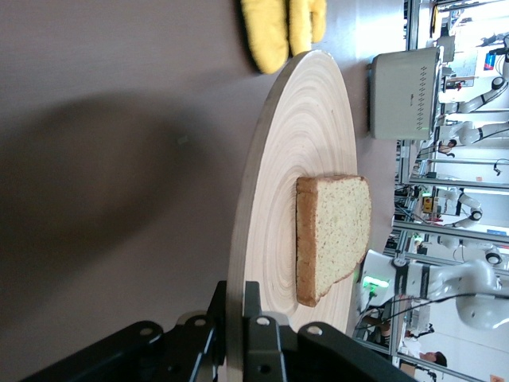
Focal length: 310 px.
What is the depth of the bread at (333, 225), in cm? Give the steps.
Actual size ≈ 10.4 cm
Opposite edges: (333, 175), (333, 285)
Apparent size = 285 - 175 = 110 px
Depth = focal length × actual size / apparent size = 310 × 10.4 / 110 = 29.3 cm
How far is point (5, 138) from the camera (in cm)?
17.7
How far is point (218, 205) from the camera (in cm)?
35.5
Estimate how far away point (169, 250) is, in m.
0.297
